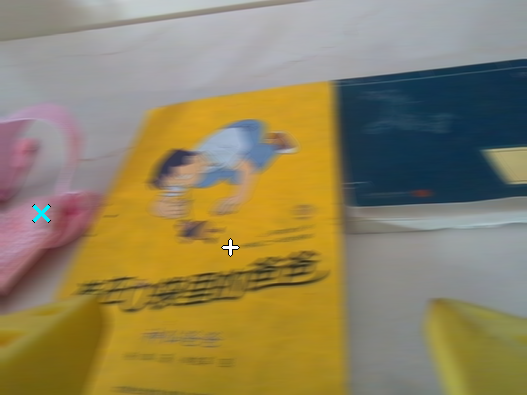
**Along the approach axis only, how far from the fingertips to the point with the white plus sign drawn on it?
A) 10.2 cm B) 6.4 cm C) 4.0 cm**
B) 6.4 cm

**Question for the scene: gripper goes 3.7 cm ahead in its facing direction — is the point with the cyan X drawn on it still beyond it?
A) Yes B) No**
A) Yes

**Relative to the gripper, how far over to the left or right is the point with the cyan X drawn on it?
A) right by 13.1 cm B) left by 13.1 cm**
B) left by 13.1 cm

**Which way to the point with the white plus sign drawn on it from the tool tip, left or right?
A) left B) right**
A) left

